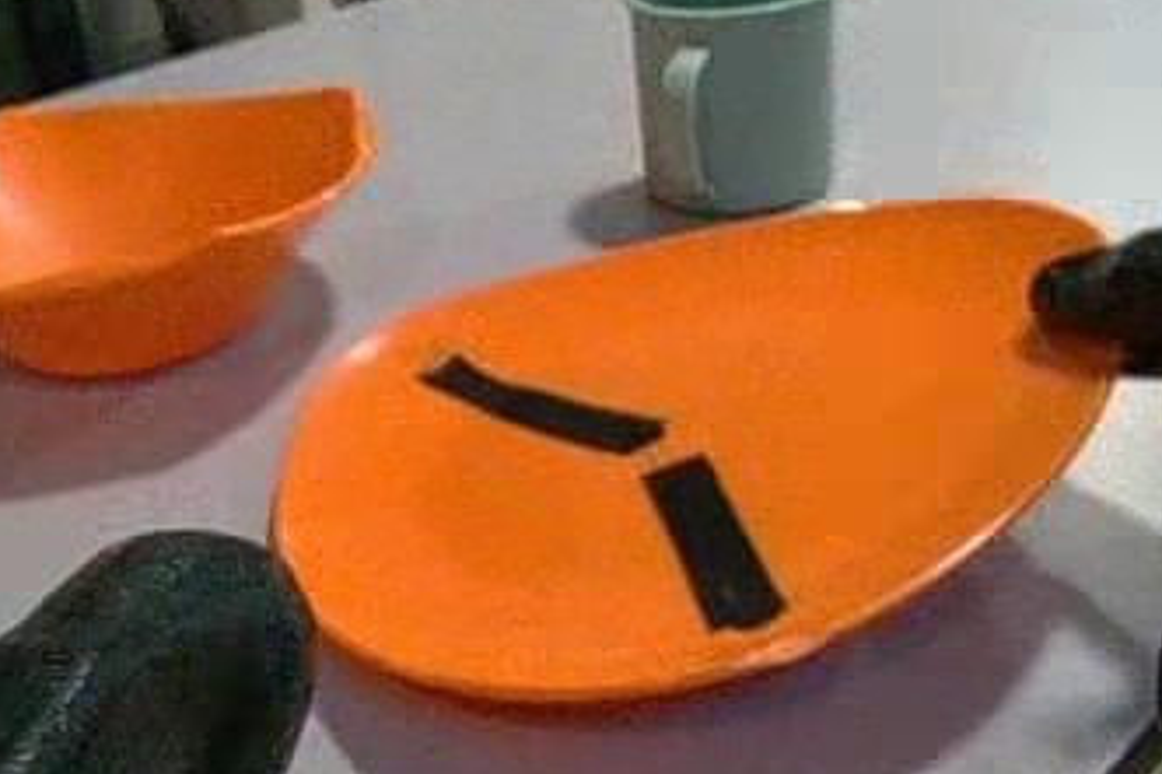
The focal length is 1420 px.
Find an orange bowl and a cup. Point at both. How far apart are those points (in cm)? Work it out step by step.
Orange bowl: pixel (85, 236), depth ≈ 54.1 cm
Cup: pixel (729, 40), depth ≈ 50.3 cm
Gap across the image ≈ 25.1 cm
Depth gap = 54.1 - 50.3 = 3.8 cm
Distance = √(gap across the image² + depth gap²) = √(25.1² + 3.8²) = 25.4 cm
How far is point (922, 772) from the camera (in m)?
0.284
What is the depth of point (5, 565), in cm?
38.0
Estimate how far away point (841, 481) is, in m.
0.351
